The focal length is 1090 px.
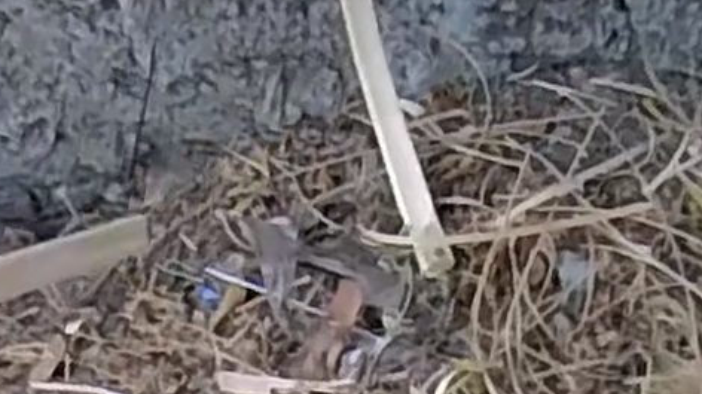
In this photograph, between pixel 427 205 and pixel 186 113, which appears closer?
pixel 427 205

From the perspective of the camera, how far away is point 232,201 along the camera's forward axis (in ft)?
3.544

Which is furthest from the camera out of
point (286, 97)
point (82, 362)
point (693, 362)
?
point (286, 97)

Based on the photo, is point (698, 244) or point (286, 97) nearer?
point (698, 244)

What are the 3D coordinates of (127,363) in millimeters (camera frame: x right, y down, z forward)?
(-205, 152, 999)

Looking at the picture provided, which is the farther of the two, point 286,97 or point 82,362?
point 286,97

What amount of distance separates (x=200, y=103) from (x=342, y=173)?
0.535 ft

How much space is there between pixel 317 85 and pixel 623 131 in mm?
305

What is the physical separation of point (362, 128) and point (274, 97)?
3.69 inches

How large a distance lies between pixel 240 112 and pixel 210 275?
17.5 centimetres

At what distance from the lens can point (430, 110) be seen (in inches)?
42.42

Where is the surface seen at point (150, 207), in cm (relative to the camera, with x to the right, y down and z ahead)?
(-20.3, 1.1, 111.2)

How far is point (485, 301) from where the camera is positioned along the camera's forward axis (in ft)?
3.106

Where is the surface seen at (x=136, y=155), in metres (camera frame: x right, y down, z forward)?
(-0.224, -0.043, 1.144)

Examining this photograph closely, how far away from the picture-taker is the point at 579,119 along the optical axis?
1.048 m

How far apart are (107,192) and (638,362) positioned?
58.0 centimetres

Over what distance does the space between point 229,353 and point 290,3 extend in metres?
0.326

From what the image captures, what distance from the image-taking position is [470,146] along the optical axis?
41.18 inches

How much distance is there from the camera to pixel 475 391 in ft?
2.956

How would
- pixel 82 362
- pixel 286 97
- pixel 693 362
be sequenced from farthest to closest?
1. pixel 286 97
2. pixel 82 362
3. pixel 693 362

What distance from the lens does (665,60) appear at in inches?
42.98

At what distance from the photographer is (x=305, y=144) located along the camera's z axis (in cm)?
110.1

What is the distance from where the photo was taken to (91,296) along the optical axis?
1064mm
